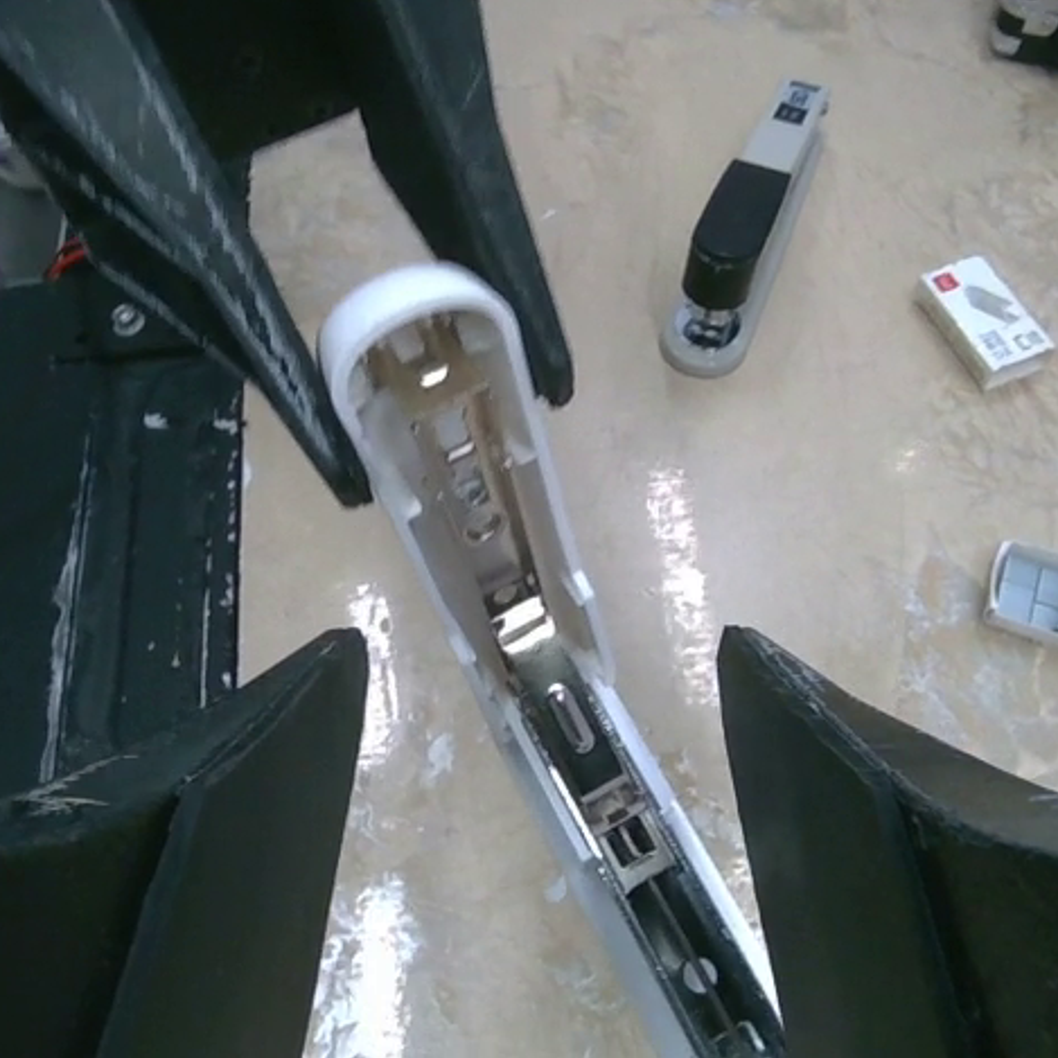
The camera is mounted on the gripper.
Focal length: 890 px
the small white box at (968, 301) grip opening ... 3.2 cm
length (the small white box at (968, 301)) ... 5.7 cm
